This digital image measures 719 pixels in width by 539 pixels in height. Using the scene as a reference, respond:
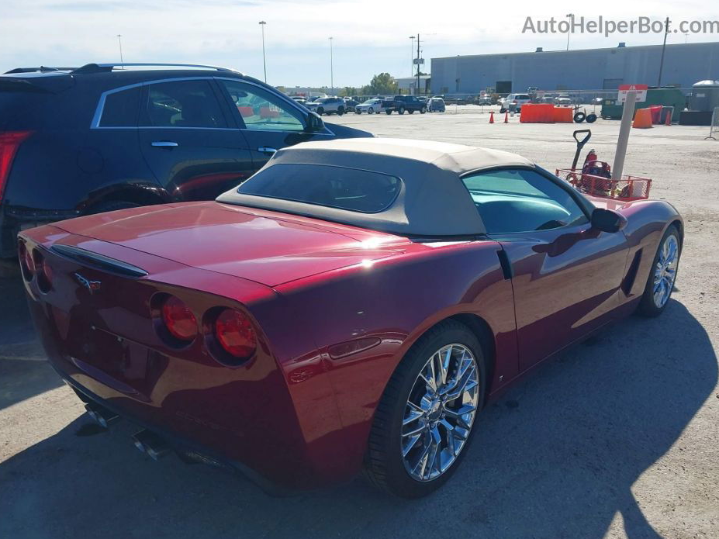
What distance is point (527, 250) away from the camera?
10.7ft

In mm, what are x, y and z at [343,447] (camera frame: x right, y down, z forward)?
(-60, 650, 2366)

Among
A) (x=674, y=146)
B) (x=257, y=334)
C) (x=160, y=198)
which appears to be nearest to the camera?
(x=257, y=334)

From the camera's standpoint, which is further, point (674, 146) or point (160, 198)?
point (674, 146)

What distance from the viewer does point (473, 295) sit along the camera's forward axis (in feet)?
9.32

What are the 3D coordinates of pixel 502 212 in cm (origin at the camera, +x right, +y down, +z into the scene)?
(78, -31, 355)

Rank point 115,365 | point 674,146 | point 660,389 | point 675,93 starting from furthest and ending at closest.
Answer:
point 675,93 → point 674,146 → point 660,389 → point 115,365

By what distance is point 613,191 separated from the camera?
615cm

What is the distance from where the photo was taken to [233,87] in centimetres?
572

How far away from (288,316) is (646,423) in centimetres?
237

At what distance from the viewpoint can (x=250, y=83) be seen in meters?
5.89

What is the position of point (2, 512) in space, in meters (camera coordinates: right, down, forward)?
(-1.48, 1.01, 2.67)

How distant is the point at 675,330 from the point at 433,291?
3.03m

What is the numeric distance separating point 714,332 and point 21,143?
16.6 ft

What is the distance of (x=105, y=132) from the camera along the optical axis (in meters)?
4.67

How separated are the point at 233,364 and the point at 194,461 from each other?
47 centimetres

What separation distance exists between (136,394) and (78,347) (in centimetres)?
42

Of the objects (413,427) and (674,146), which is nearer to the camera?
(413,427)

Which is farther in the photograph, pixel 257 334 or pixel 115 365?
pixel 115 365

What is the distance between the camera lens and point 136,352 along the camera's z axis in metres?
2.41

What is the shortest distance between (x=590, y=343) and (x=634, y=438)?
1.30 metres

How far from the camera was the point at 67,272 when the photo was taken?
2.59 meters

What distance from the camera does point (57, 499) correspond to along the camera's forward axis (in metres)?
2.76
